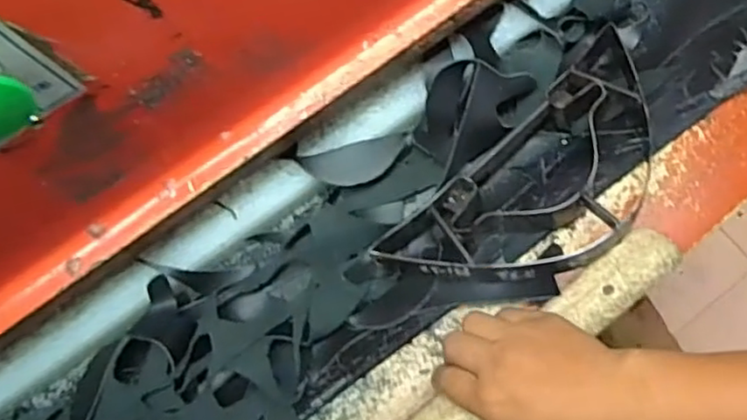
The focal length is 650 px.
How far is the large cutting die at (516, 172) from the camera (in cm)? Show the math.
Edge pixels: (613, 23), (376, 262)
True size ~ 26.1 cm
Apparent size = sqrt((613 - 376)**2 + (262 - 23)**2) = 337 px
Distance = focal length * true size / apparent size = 650 * 26.1 / 337 = 50.3 cm
